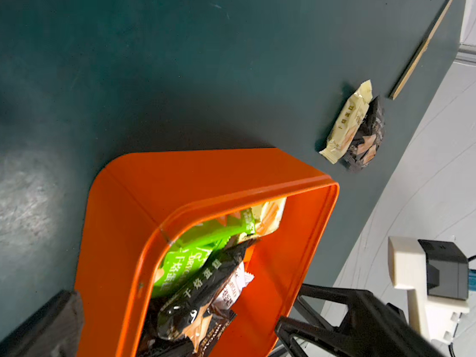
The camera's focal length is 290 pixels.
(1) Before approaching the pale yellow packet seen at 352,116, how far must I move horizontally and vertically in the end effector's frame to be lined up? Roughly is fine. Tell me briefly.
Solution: You'd move 0.15 meters right and 0.02 meters down.
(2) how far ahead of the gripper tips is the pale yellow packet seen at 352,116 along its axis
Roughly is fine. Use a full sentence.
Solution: The forward offset of the pale yellow packet seen at 352,116 from the gripper's fingertips along the approach axis is 0.23 meters.
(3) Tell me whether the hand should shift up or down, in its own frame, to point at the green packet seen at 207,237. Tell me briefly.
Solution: Go down.
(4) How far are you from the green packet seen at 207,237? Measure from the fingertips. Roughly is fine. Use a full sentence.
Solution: The distance separating the green packet seen at 207,237 from the fingertips is 0.07 meters.
